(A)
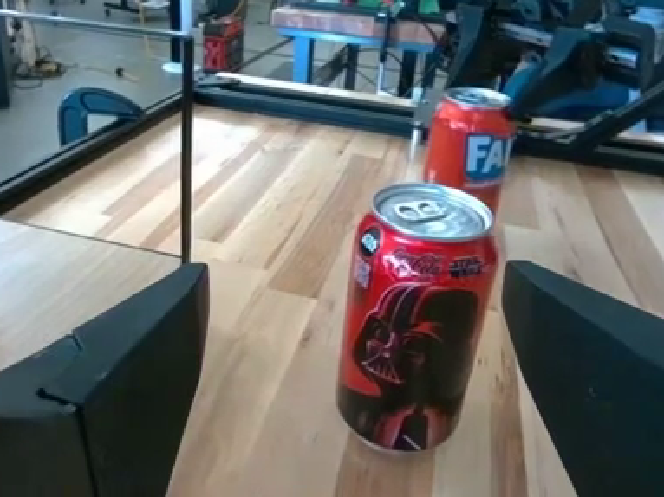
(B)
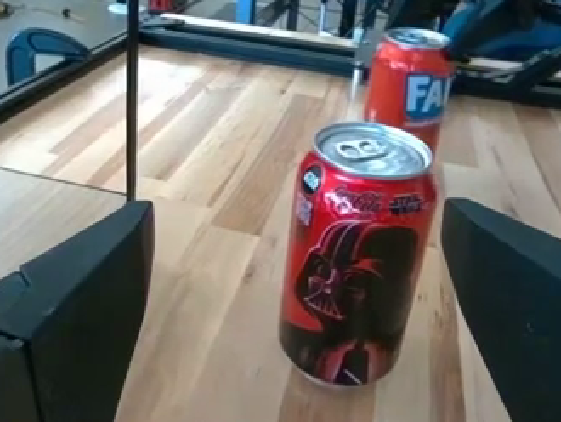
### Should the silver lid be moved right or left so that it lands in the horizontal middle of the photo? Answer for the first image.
left

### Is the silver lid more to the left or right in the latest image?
right

